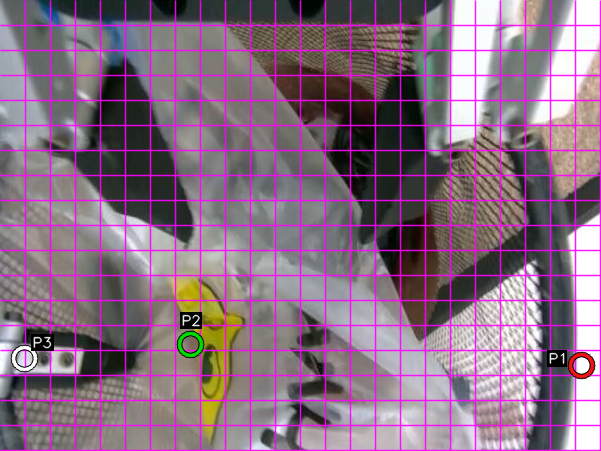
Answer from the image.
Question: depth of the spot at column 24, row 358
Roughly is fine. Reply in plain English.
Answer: 5 in, roughly.

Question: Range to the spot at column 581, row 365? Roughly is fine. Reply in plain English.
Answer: 13 in or so.

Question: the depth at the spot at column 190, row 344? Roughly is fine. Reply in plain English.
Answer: The camera is 8 in from the spot at column 190, row 344.

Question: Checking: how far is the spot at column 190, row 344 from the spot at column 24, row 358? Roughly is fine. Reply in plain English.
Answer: roughly 3 in

